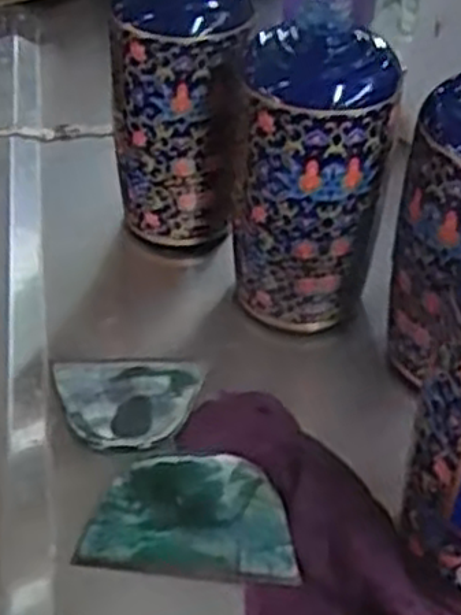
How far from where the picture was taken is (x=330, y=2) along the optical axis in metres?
0.421

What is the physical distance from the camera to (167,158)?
52.0cm

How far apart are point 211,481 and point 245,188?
149mm

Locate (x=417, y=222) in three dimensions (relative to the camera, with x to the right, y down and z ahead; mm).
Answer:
(89, -41, 432)

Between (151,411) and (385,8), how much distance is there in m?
0.444

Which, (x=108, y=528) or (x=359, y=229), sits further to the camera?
(x=359, y=229)

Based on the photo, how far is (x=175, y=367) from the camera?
0.498m

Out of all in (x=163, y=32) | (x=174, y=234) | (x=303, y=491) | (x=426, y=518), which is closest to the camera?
(x=426, y=518)

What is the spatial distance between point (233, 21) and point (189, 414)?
8.32 inches

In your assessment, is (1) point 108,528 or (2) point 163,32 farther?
(2) point 163,32

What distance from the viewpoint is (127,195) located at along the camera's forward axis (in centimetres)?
55.9

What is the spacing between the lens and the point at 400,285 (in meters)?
0.461

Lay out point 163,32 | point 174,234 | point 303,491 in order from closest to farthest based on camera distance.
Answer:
point 303,491 < point 163,32 < point 174,234

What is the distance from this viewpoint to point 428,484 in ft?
1.226

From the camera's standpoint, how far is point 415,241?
17.26 inches

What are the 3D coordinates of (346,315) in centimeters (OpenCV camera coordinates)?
(6.6, 0.4, 52.2)

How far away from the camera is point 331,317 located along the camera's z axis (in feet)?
1.694

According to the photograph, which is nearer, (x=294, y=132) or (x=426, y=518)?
(x=426, y=518)

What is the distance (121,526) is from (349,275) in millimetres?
178

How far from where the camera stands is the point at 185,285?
58.1 centimetres

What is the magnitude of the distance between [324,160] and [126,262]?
19.5cm

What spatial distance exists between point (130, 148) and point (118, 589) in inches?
9.55

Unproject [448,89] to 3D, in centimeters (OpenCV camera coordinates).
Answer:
(10.2, -10.2, 41.8)
